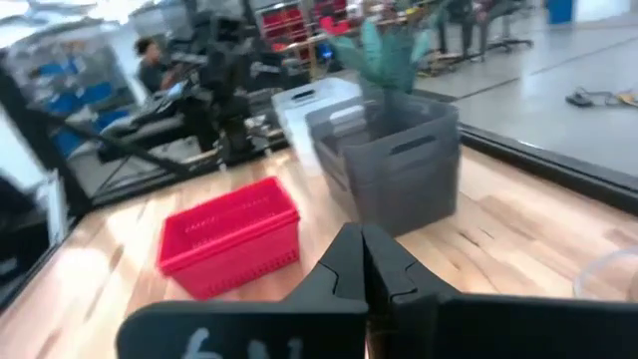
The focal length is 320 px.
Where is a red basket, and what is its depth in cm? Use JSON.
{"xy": [229, 238], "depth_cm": 32.6}
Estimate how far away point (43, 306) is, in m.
0.422
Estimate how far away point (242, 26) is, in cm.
56.5
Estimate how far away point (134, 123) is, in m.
1.305
